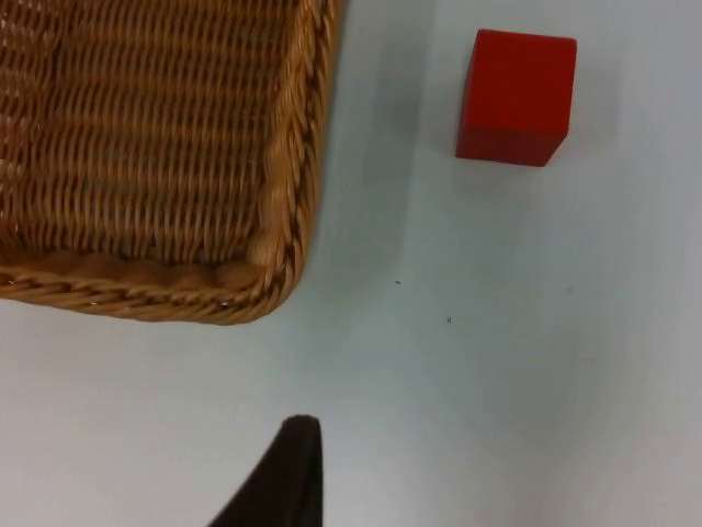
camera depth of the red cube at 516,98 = 32.8 cm
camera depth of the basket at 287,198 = 31.3 cm
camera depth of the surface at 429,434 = 34.8 cm
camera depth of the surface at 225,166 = 37.5 cm
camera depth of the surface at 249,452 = 35.1 cm
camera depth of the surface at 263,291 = 30.3 cm
